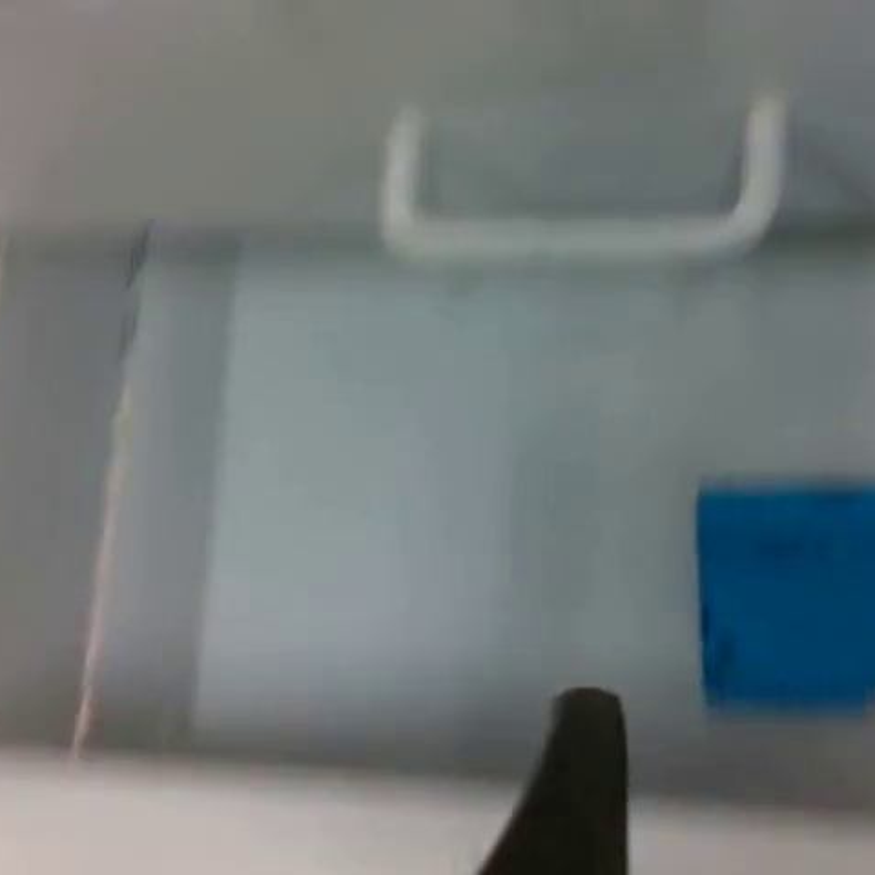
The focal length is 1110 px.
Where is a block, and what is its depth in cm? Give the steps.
Pixel: (823, 591)
Opposite edges: (823, 480), (823, 711)
Span in pixels = 711 - 480 = 231 px
Actual span ~ 4.7 cm
Distance from the camera = focal length * actual span / span in pixels = 1110 * 4.7 / 231 = 22.6 cm
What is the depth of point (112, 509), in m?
0.338
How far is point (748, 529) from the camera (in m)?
0.235
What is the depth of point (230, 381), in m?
0.338
